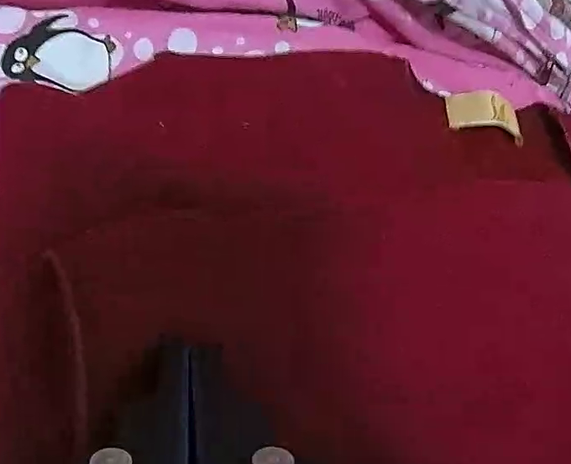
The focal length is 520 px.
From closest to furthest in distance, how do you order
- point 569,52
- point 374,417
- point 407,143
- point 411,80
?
1. point 374,417
2. point 407,143
3. point 411,80
4. point 569,52

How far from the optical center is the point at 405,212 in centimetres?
16.4

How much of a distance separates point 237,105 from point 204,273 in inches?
3.02

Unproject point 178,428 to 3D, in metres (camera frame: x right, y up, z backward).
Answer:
(-0.018, -0.035, -0.086)

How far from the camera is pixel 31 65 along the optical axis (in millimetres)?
192

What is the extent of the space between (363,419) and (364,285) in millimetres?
37

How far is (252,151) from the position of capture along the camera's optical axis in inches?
6.76

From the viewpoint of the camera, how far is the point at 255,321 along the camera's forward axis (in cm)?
12.7

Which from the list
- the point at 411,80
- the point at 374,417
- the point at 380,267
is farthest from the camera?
the point at 411,80

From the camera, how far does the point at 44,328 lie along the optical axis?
4.45 inches

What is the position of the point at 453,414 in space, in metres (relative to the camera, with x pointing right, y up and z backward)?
(0.047, -0.048, -0.129)

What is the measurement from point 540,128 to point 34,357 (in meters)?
0.261

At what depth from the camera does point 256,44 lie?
0.753 ft

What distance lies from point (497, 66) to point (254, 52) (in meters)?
0.144

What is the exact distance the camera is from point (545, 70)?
0.271 metres

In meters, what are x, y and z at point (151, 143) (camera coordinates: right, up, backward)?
(-0.042, 0.029, -0.159)

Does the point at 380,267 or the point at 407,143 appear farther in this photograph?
the point at 407,143

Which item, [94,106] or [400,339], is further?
[94,106]

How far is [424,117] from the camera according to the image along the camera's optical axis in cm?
22.1

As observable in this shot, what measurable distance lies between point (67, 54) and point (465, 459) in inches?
8.35

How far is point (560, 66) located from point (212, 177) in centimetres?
23.7

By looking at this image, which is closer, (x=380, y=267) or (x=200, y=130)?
(x=380, y=267)

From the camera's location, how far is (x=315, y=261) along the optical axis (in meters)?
0.143
